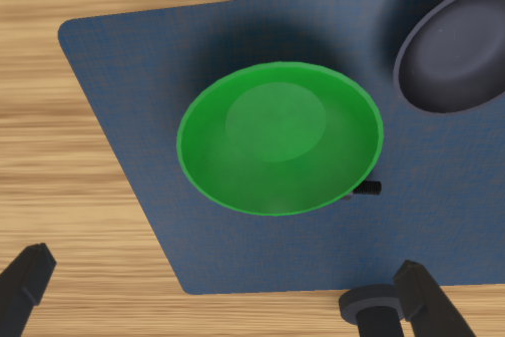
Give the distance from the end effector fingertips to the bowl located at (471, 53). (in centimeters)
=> 20.7
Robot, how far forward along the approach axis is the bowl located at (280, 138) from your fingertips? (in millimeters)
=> 151
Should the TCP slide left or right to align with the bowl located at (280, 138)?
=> right
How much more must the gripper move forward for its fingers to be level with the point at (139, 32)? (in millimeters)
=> 152
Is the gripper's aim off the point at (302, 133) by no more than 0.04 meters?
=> nope
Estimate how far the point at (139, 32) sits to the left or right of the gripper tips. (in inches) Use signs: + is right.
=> -2.3
